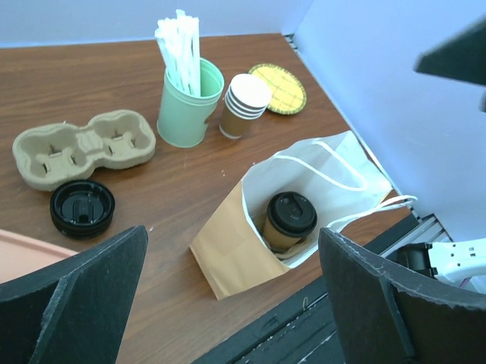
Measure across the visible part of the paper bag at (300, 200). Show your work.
Physical size ≈ 32.7 cm
Opposite edges: (196, 260), (371, 161)
Size in pixels = √((371 − 196)² + (260 − 161)²) = 201 px
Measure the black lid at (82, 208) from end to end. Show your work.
Physical size ≈ 9.3 cm
Opposite edges: (82, 180), (82, 238)
Size in pixels = 238 − 180 = 58 px
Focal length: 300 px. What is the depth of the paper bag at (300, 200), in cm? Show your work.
Distance from the camera = focal length × physical size ÷ size in pixels = 300 × 32.7 ÷ 201 = 48.8 cm
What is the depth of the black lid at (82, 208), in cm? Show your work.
Distance from the camera = focal length × physical size ÷ size in pixels = 300 × 9.3 ÷ 58 = 48.1 cm
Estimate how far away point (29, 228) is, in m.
0.466
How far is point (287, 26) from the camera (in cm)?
98.4
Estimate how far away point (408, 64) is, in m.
0.770
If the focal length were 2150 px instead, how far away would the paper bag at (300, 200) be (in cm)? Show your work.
Distance from the camera = focal length × physical size ÷ size in pixels = 2150 × 32.7 ÷ 201 = 349.8 cm
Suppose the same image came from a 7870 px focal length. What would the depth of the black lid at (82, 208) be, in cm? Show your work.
Distance from the camera = focal length × physical size ÷ size in pixels = 7870 × 9.3 ÷ 58 = 1261.9 cm
